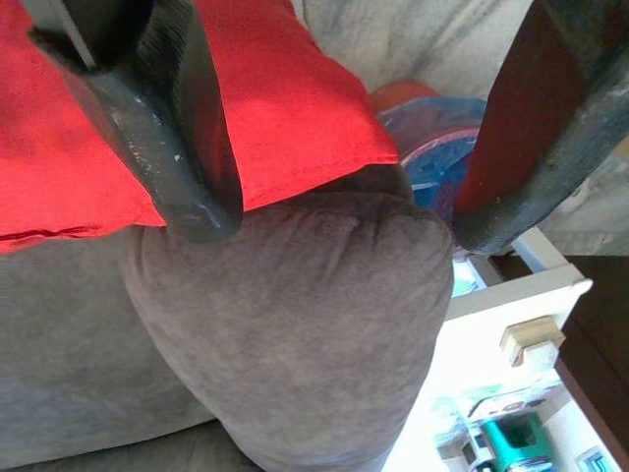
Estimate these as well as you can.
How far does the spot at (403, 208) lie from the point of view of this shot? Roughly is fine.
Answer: 278 millimetres.
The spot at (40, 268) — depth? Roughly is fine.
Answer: 362 millimetres.
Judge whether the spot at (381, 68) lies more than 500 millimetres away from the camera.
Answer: Yes.
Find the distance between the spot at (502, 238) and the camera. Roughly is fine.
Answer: 89 millimetres.
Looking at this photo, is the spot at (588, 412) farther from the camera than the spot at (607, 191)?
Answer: No.
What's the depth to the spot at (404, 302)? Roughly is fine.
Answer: 275 millimetres.
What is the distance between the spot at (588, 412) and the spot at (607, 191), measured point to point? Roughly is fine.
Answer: 623 millimetres.
